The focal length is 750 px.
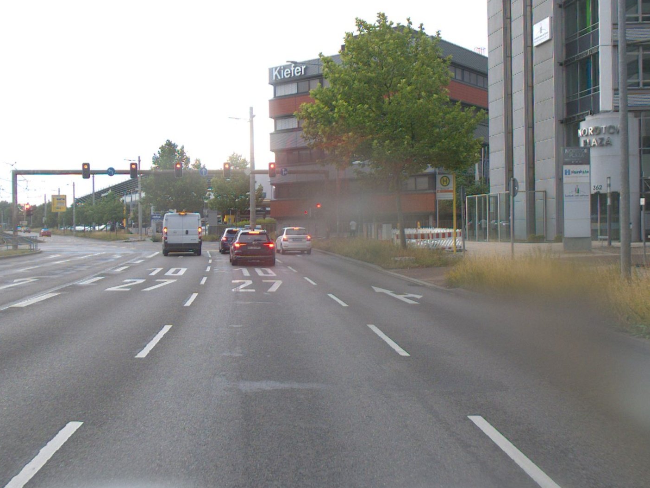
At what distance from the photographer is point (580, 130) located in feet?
153

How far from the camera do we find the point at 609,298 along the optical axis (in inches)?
517

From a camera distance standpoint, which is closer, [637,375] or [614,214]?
[637,375]

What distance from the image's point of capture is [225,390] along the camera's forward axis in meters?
7.25

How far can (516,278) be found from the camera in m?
17.3

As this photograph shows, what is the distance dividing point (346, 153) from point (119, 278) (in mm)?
13493

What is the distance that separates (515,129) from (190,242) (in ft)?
77.8

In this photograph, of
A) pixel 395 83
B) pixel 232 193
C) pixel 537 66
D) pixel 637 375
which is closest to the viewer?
pixel 637 375

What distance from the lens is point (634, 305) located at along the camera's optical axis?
1175 centimetres

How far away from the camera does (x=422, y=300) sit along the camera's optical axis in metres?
16.8

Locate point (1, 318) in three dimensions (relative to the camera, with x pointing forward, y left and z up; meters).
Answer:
(12.34, 5.41, -1.19)

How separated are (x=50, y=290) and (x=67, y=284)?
6.89 ft

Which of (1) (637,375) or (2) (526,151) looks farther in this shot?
(2) (526,151)

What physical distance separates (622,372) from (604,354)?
47.9 inches

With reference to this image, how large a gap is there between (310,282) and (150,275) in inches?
216

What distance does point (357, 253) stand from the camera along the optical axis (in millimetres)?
35352

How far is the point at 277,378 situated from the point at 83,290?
38.9 feet

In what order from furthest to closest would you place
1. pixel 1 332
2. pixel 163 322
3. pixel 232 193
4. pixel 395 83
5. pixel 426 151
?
1. pixel 232 193
2. pixel 395 83
3. pixel 426 151
4. pixel 163 322
5. pixel 1 332

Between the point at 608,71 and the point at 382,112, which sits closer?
the point at 382,112

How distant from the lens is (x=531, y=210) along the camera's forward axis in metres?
49.3

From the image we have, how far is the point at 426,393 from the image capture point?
23.7 feet

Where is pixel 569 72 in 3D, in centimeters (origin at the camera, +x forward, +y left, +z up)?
(4720, -1528, 1024)

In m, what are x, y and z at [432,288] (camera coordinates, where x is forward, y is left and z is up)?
(20.07, -2.86, -1.12)
